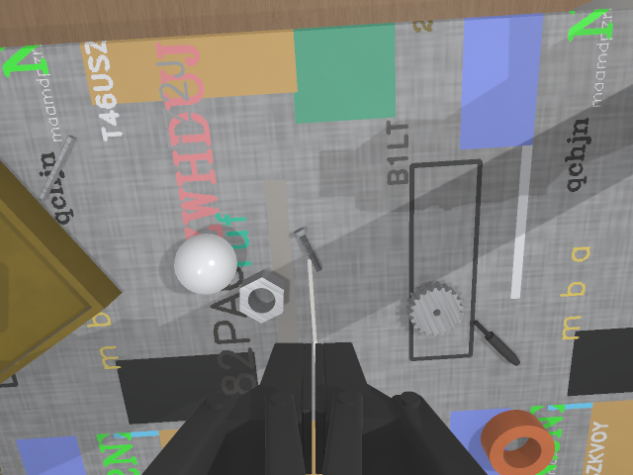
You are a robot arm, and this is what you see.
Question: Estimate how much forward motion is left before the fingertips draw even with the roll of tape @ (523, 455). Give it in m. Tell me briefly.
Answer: Roughly 0.179 m.

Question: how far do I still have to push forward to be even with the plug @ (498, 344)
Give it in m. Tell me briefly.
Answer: 0.176 m more.

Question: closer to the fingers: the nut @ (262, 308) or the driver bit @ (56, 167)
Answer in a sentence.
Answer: The nut, it's closer.

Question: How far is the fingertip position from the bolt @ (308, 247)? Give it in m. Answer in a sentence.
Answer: It measures 0.175 m.

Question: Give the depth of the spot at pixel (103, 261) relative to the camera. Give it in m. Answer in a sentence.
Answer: It's 0.309 m away.

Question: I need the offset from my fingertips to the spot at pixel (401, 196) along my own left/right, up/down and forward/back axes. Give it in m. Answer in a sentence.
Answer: 0.065 m right, 0.028 m up and 0.181 m forward to get there.

